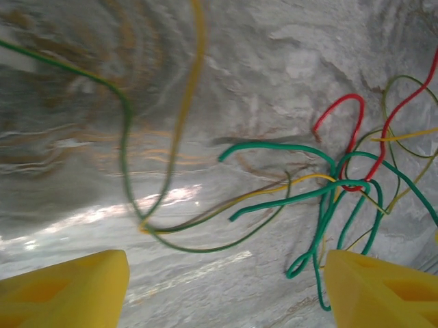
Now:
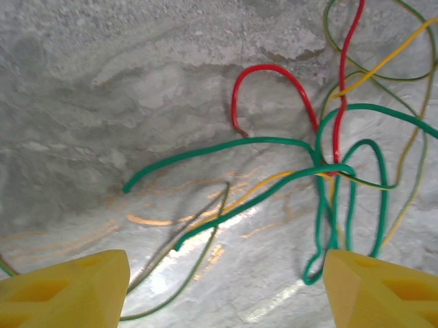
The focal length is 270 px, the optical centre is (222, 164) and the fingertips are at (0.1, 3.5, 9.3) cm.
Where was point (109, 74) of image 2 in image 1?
[281, 35]
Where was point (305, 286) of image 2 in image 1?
[284, 278]
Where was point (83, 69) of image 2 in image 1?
[270, 20]
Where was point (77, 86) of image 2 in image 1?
[260, 31]
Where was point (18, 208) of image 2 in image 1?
[174, 109]
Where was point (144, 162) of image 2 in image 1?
[266, 116]
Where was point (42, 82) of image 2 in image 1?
[242, 14]
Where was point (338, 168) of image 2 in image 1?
[362, 184]
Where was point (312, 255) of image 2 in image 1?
[302, 253]
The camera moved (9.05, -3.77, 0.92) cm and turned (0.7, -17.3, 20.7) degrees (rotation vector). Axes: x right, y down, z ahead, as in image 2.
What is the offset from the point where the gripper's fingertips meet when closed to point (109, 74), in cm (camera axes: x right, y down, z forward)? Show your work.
In image 1: (281, 35)
Lens distortion: small
Without the rotation = (281, 35) rotated by (-0.7, 17.3, -20.7) degrees = (316, -1)
Parallax in x = 316 − 109 = 207 px
Pixels from centre = 316 − 222 = 94 px
Depth = (focal length × move right − pixels from centre × move ahead) ÷ parallax = (270 × 9.05 − 94 × 0.92) ÷ 207 = (2443.5 − 86.48) ÷ 207 = 2357.02 ÷ 207 = 11.4 cm
Right of the camera = (x − centre x) × depth ÷ focal length = (109 − 222) × 11.4 ÷ 270 = -4.8 cm
Down from the camera = (y − centre y) × depth ÷ focal length = (74 − 164) × 11.4 ÷ 270 = -3.8 cm
From the fingertips = (right, down, depth) − fingertips = (-4.8, -3.8, 11.4) − (0.1, 3.5, 9.3) = (-4.9, -7.3, 2.1) cm
If I closed now, would that point be between the fingertips? no
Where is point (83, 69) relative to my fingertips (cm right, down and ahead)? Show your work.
In image 1: (270, 20)
Lens distortion: small
Without the rotation = (270, 20) rotated by (-0.7, 17.3, -20.7) degrees = (299, -9)
Parallax in x = 299 − 83 = 216 px
Pixels from centre = 299 − 222 = 77 px
Depth = (focal length × move right − pixels from centre × move ahead) ÷ parallax = (270 × 9.05 − 77 × 0.92) ÷ 216 = (2443.5 − 70.84) ÷ 216 = 2372.66 ÷ 216 = 11.0 cm
Right of the camera = (x − centre x) × depth ÷ focal length = (83 − 222) × 11.0 ÷ 270 = -5.7 cm
Down from the camera = (y − centre y) × depth ÷ focal length = (69 − 164) × 11.0 ÷ 270 = -3.9 cm
From the fingertips = (right, down, depth) − fingertips = (-5.7, -3.9, 11.0) − (0.1, 3.5, 9.3) = (-5.8, -7.4, 1.7) cm
If I closed now, would that point be between the fingertips? no
